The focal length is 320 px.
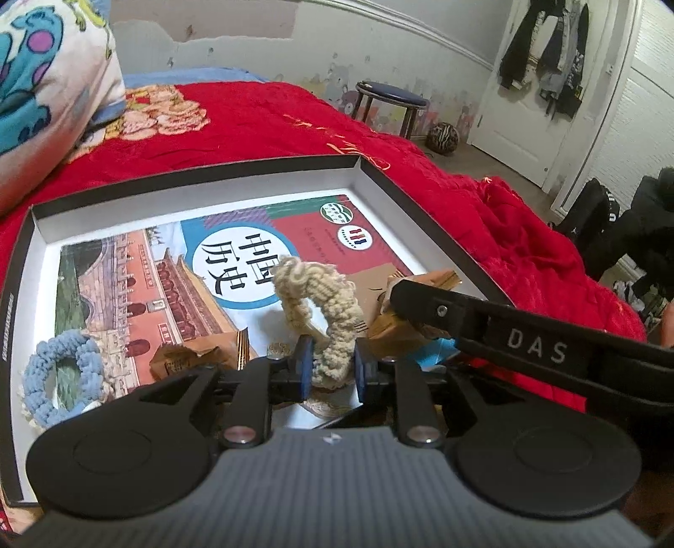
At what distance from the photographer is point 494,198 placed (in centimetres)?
36.8

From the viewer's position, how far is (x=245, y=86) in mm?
570

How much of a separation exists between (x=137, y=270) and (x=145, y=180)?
0.256 ft

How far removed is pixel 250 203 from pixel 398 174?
0.209 meters

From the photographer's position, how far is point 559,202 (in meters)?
1.708

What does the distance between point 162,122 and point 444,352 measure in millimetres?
461

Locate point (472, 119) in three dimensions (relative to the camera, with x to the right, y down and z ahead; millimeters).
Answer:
(1279, -1353, 2437)

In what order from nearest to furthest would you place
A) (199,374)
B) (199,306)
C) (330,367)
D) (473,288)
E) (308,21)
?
1. (199,374)
2. (330,367)
3. (199,306)
4. (473,288)
5. (308,21)

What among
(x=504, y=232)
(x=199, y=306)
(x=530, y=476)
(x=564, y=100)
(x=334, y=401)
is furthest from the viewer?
(x=564, y=100)

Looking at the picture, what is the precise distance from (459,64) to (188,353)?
246.1 centimetres

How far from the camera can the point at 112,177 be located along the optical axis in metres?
0.262

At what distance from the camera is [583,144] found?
1777 mm

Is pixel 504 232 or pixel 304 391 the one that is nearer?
pixel 304 391

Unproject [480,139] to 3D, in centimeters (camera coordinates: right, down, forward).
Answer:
(136.6, -119.1, 251.5)

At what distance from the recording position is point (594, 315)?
0.872 ft

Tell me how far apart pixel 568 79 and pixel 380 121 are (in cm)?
167.7

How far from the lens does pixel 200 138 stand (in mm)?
350

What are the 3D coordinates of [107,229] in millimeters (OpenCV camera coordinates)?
(-181, -31, 204)

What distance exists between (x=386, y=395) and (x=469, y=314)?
0.136 ft

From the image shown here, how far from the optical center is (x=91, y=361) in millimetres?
119

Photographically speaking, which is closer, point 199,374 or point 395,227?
point 199,374

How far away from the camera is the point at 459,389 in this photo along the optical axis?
7.8 cm

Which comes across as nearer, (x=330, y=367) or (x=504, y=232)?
(x=330, y=367)
